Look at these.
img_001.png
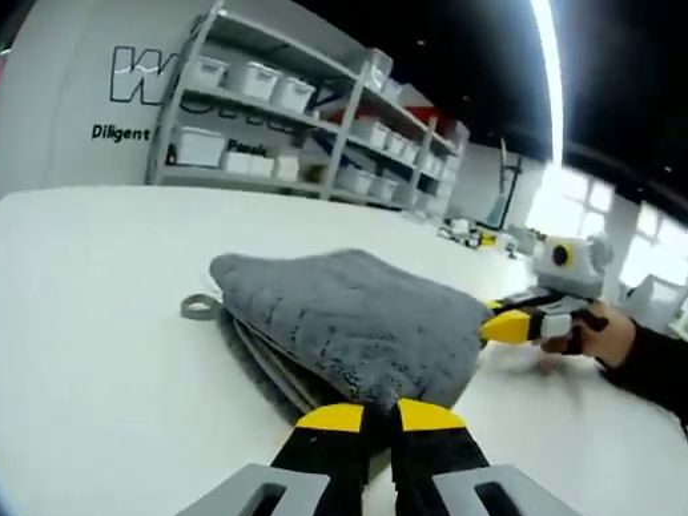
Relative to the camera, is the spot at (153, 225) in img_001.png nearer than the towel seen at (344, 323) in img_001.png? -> no
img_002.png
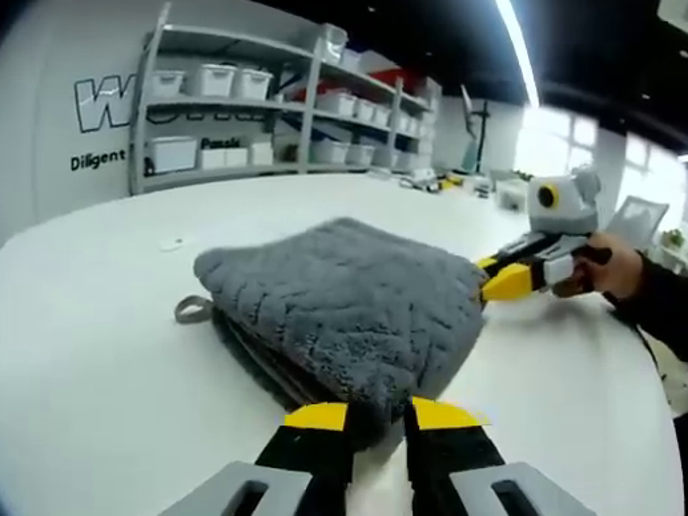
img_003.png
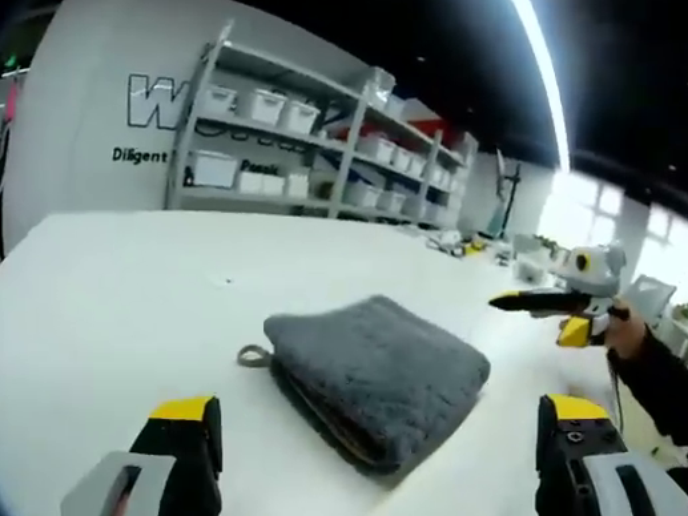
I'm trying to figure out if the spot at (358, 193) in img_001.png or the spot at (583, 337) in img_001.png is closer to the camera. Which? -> the spot at (583, 337) in img_001.png
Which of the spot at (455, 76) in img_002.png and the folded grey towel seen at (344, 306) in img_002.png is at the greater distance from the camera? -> the spot at (455, 76) in img_002.png
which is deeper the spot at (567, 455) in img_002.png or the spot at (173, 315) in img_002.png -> the spot at (173, 315) in img_002.png
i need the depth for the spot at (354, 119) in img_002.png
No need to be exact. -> ~2870 millimeters
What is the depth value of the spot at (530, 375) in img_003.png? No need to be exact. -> ~321 millimeters
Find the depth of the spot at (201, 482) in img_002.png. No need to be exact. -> ~86 millimeters
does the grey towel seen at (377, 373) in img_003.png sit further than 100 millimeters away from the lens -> yes
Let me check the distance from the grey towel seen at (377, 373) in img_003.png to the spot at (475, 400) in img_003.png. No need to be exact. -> ~147 millimeters
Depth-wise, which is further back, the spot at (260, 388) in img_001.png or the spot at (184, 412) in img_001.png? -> the spot at (260, 388) in img_001.png
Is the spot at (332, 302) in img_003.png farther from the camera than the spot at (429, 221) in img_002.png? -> no
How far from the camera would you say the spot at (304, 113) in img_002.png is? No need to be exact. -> ~2323 millimeters
